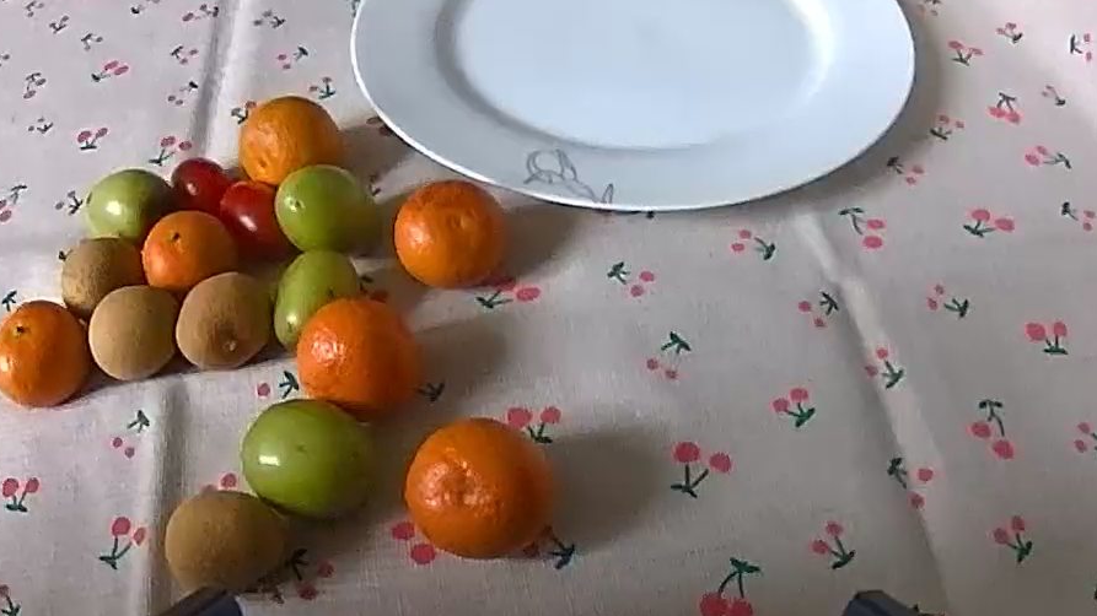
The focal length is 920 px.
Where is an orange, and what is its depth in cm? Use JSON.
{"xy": [480, 480], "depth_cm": 20.0}
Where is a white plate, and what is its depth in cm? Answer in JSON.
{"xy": [624, 48], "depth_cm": 31.9}
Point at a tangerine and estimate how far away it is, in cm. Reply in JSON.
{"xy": [37, 358], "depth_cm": 24.0}
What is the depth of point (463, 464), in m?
0.20
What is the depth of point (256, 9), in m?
0.35
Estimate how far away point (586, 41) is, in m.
0.32
